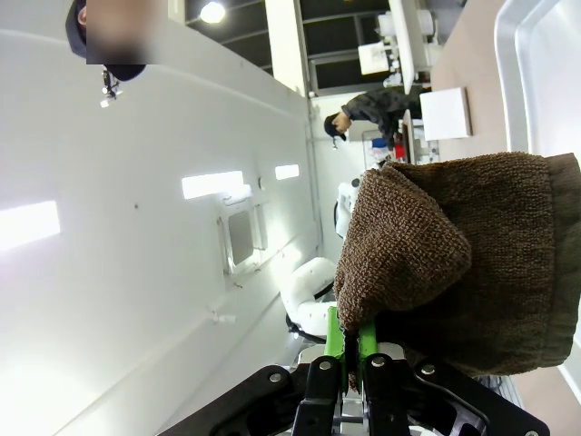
The segment joining the brown terry cloth @ (454, 272) and point (186, 279) has a length of 256 centimeters.
The distance from the camera to the brown terry cloth @ (454, 272) is 11 centimeters.
The scene depth at point (274, 299) is 403 centimeters.
The depth of point (285, 322) is 425 centimeters.
